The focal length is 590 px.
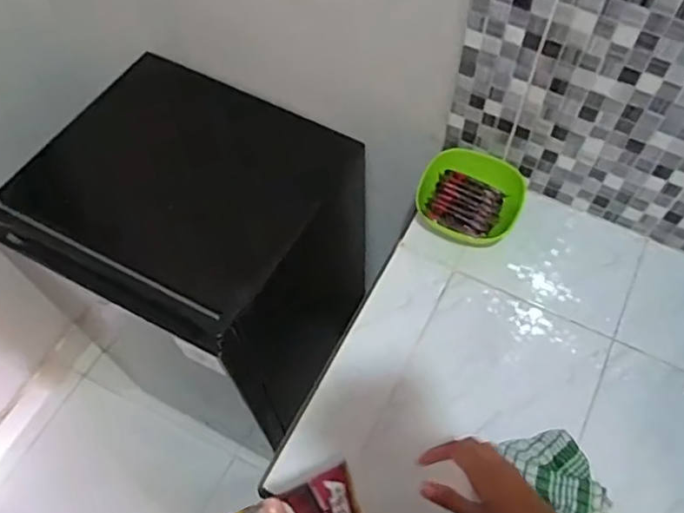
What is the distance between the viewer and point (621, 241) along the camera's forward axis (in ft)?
2.803

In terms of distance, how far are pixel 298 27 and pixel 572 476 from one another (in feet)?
2.674

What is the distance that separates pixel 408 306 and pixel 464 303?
8.1 centimetres

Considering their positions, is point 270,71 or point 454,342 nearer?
point 454,342

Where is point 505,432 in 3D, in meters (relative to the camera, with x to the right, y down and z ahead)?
(0.218, 0.236, 0.764)

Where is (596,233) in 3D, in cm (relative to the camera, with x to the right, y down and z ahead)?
(38.7, -3.4, 87.4)

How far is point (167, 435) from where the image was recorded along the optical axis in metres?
1.584

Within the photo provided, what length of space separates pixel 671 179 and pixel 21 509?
1.584 m

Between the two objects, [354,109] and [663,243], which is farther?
[354,109]

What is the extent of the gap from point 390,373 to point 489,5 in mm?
481

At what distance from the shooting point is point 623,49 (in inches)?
26.71

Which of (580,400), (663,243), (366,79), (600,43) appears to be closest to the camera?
(600,43)

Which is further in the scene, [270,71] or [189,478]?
[189,478]

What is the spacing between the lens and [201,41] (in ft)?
3.767

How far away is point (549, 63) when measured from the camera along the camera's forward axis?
74.3 cm

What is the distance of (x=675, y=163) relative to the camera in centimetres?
75.5

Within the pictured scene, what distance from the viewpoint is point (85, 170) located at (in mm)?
924

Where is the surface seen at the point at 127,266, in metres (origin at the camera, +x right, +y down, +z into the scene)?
(-0.323, 0.017, 0.925)

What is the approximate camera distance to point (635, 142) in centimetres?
76.6

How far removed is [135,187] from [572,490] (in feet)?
2.446

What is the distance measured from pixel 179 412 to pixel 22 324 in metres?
0.451

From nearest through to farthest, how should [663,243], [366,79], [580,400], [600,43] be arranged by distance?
[600,43], [580,400], [663,243], [366,79]

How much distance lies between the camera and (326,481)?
49.3 centimetres
